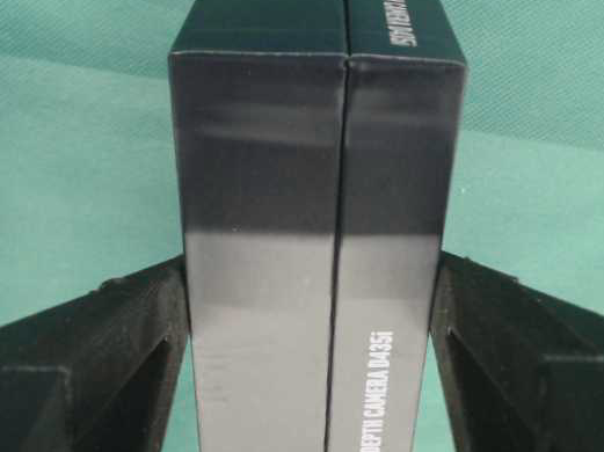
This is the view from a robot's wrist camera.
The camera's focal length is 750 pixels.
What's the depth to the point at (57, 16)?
24.8 cm

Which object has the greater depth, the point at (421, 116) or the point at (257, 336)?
The point at (257, 336)

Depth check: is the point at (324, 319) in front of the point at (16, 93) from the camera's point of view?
Yes

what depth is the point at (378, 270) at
13.6 cm

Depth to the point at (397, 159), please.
12.4 cm

